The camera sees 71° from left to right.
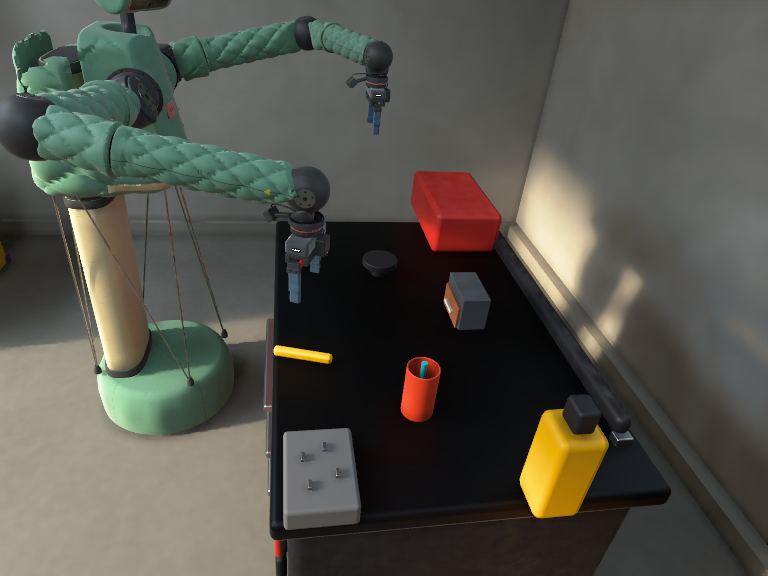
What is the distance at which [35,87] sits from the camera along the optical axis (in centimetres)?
147.4

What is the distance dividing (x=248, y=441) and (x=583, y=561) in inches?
54.54

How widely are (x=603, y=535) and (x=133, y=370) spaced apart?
1744 millimetres

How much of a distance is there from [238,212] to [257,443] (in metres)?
1.84

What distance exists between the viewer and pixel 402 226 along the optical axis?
1.90m

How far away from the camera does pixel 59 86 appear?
1.48 meters

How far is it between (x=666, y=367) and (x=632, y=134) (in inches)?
43.73

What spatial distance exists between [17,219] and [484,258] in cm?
303.0

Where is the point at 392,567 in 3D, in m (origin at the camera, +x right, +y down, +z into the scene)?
(0.017, 0.571, 1.102)

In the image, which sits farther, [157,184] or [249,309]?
[249,309]

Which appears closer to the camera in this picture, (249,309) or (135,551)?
(135,551)

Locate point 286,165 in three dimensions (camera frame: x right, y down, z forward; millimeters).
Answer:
(-179, -225, 990)

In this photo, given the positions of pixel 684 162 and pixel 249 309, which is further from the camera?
pixel 249 309

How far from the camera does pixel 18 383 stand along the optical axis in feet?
7.63

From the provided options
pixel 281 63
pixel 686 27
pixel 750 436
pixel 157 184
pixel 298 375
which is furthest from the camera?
pixel 281 63

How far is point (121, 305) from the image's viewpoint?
6.396 feet

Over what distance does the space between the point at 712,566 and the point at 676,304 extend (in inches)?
39.57

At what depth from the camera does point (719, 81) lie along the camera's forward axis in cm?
207.2

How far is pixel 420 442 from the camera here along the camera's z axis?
3.603ft

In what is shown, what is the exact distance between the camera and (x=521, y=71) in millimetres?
3328

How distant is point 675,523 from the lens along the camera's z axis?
2034mm

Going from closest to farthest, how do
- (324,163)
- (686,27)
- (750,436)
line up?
(750,436) < (686,27) < (324,163)

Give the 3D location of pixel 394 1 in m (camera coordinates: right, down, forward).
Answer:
(0.058, -1.595, 3.003)
